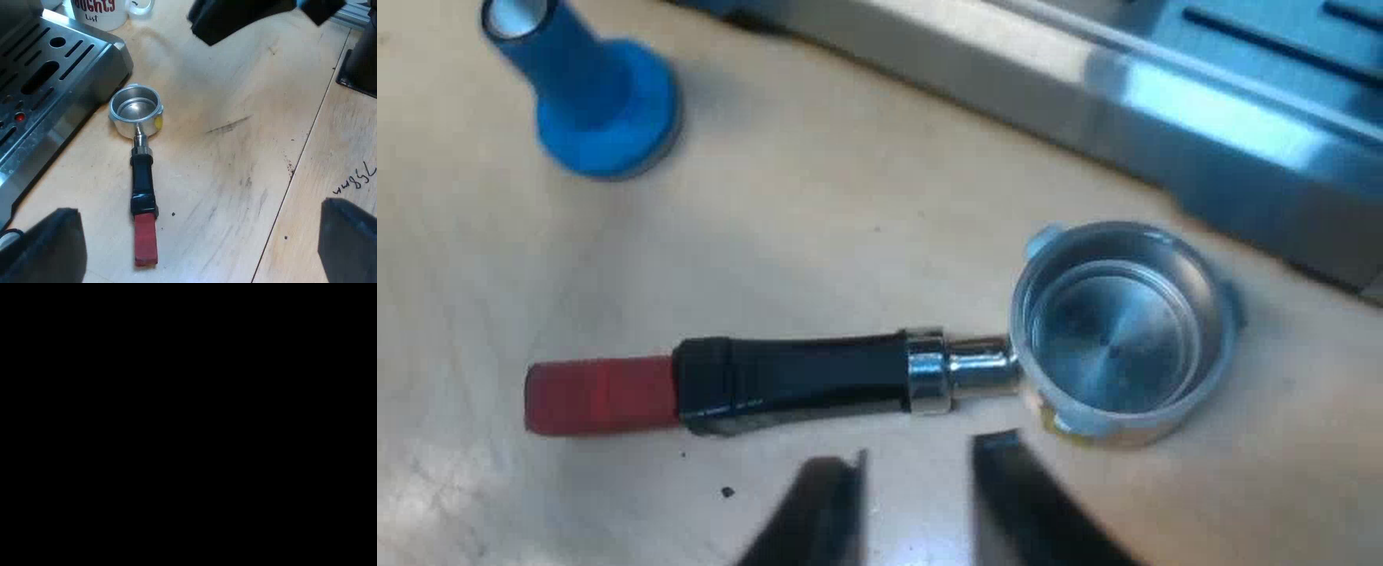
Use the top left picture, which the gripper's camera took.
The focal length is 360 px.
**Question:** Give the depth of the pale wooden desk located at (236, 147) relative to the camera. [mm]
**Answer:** 434 mm.

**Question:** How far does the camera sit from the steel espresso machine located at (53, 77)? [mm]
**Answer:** 401 mm.

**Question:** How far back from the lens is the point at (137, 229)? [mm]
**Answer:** 342 mm.

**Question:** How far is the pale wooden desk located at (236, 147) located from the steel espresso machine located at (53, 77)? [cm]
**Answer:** 22.5 cm.

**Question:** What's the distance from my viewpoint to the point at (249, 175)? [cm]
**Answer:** 41.4 cm.

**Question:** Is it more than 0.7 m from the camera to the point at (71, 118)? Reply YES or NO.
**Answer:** NO.

